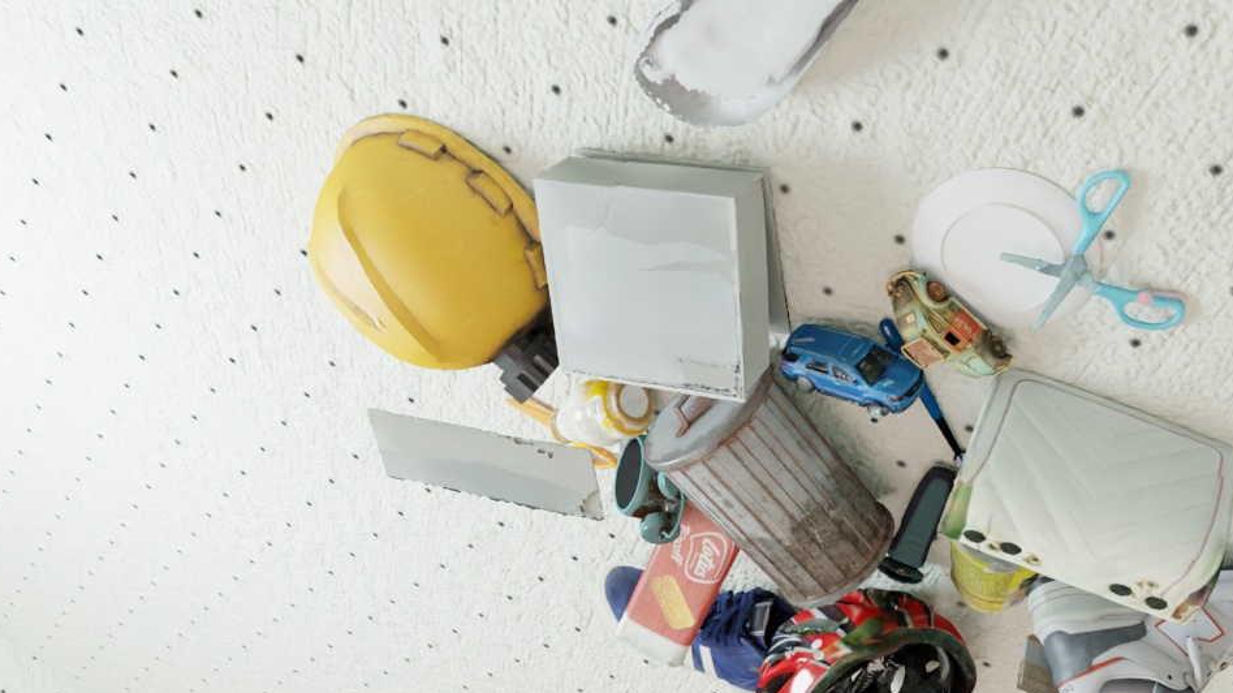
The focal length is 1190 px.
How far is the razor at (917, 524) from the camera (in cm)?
106.4
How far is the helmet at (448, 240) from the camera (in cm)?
100.2
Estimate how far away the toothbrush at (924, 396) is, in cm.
96.8
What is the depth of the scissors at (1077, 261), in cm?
81.1
